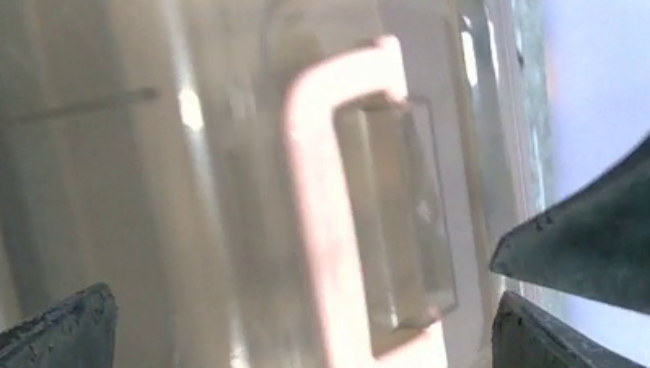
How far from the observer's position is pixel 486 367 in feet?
0.95

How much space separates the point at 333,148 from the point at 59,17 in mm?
89

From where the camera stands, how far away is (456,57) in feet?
0.91

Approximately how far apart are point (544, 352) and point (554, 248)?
129 mm

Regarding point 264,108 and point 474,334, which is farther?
point 474,334

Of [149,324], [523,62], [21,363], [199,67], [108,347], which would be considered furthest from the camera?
[523,62]

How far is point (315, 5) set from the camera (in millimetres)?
219

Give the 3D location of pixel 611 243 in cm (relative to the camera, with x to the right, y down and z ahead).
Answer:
(9.7, 2.0, 23.5)

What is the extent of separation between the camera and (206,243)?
19.5cm

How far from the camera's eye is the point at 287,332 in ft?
0.68

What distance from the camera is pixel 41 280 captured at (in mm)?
243

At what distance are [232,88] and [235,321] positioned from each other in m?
0.07

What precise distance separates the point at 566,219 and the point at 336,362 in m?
0.09

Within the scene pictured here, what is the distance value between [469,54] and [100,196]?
15.7 cm

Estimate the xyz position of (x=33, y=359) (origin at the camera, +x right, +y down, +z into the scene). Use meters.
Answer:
(-0.044, 0.026, 0.105)

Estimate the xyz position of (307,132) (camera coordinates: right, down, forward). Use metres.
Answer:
(-0.005, -0.015, 0.213)

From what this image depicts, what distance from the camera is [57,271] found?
238 millimetres

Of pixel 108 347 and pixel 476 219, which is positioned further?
pixel 476 219

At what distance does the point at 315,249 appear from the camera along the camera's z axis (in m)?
0.21

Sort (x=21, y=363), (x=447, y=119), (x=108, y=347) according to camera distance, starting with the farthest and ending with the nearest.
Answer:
(x=447, y=119)
(x=108, y=347)
(x=21, y=363)

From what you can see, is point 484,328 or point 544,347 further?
point 484,328

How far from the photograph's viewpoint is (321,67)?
21.9 centimetres

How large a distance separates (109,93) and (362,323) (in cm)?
10.6
